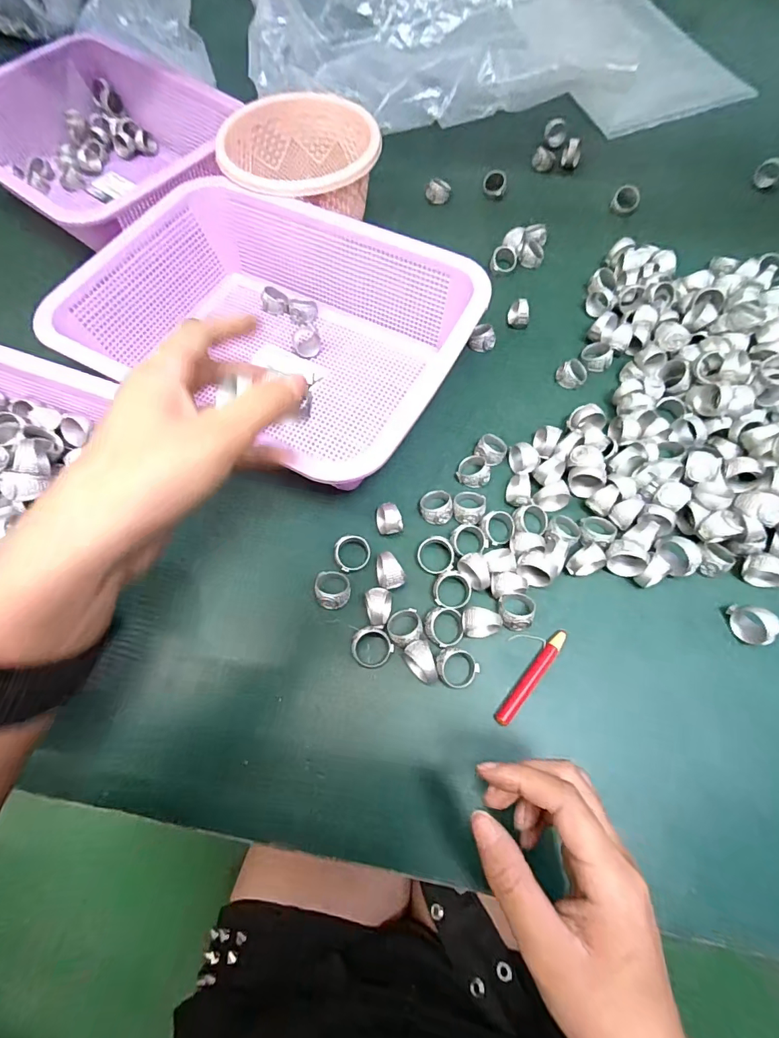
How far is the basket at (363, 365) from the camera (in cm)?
37.8
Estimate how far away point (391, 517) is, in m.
0.333
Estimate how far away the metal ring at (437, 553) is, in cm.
33.2
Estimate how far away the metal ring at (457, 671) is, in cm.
29.9
